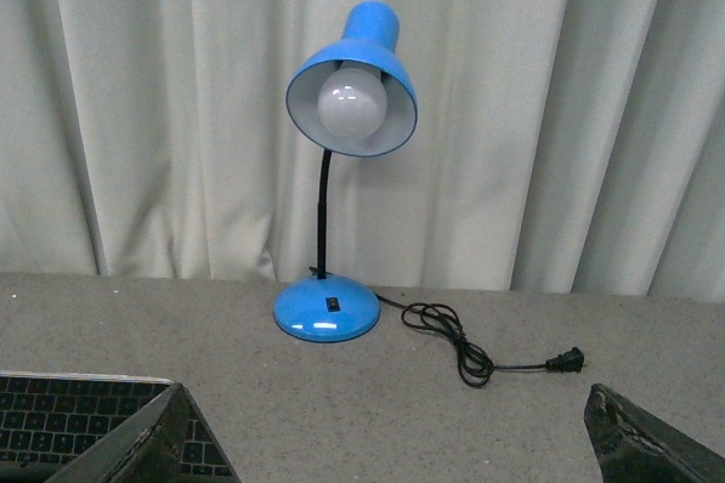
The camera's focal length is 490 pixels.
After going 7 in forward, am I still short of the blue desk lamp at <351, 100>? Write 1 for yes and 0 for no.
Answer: 1
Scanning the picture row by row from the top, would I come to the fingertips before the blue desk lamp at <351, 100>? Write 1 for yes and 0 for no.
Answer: 0
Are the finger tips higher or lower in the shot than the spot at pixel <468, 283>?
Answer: lower
